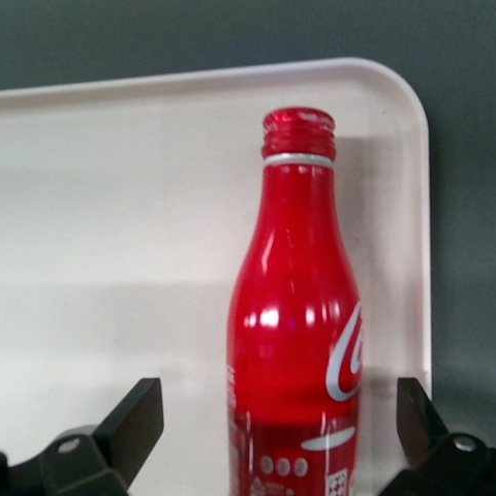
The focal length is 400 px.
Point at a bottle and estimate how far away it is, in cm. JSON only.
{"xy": [293, 340], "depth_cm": 14.3}
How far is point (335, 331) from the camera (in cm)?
14.6
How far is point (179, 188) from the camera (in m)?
0.204
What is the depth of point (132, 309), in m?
0.207
